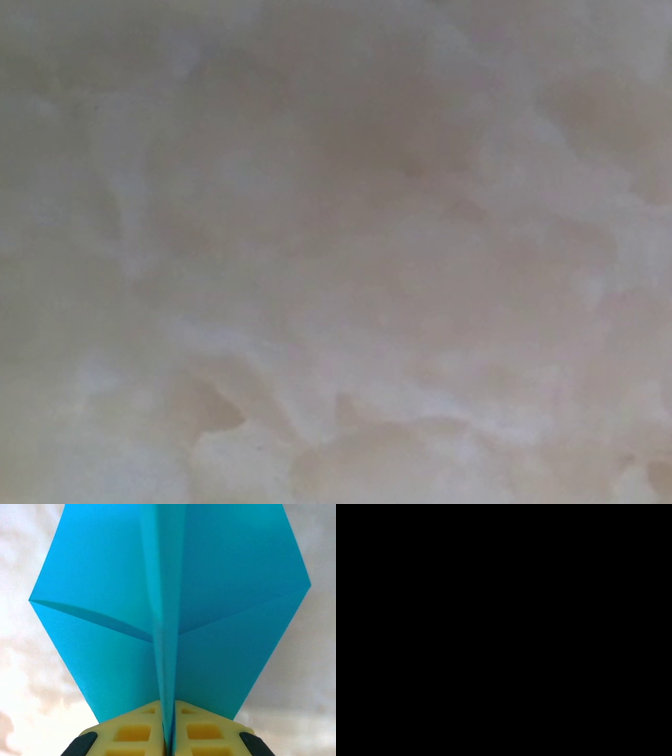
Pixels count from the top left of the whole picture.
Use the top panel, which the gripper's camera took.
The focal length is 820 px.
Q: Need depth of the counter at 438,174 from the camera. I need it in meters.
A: about 0.143 m
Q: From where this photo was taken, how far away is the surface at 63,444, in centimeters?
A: about 13.1 cm
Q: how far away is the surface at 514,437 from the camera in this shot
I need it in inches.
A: about 6.0 in
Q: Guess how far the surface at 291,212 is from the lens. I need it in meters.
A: about 0.137 m
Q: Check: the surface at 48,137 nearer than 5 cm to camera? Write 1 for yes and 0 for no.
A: 0
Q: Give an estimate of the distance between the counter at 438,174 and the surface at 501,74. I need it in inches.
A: about 0.8 in
